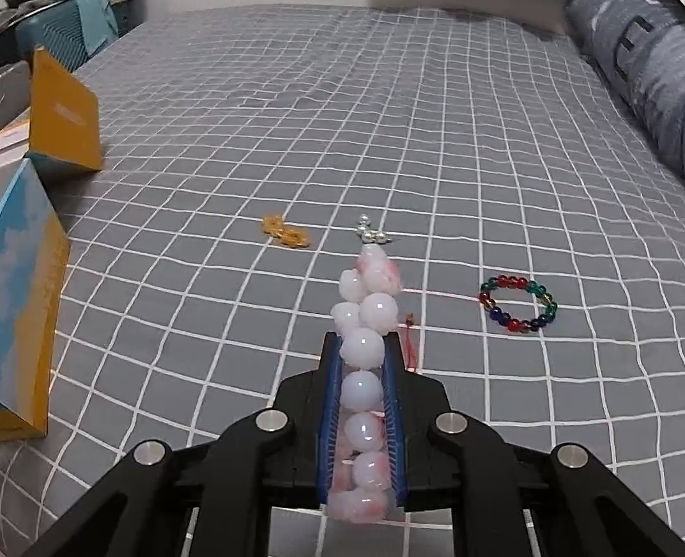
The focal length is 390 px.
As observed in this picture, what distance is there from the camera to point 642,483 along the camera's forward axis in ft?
0.630

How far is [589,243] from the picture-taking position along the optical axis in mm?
355

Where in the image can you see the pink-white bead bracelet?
(363,344)

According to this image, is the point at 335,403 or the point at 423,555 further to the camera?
the point at 423,555

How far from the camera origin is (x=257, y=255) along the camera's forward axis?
1.165ft

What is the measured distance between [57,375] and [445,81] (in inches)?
30.54

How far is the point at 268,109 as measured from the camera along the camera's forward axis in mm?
601

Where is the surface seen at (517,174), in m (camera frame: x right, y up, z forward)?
(0.226, 0.132, 0.460)

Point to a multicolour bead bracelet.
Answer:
(519, 304)

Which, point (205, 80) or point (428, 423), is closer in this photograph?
point (428, 423)

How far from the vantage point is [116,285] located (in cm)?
32.9

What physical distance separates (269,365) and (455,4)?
1.115m

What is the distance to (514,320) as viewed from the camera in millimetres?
293

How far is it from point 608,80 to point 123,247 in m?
1.010

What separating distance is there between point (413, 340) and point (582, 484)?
237 millimetres

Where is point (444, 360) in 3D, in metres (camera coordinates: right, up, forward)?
(0.074, -0.061, 0.278)

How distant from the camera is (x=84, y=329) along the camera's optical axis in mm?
296

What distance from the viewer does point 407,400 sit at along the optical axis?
0.283 ft

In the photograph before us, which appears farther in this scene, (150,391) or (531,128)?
(531,128)

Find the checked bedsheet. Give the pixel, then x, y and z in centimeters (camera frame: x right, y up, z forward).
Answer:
[418,120], at (11.8, 24.5, 57.1)
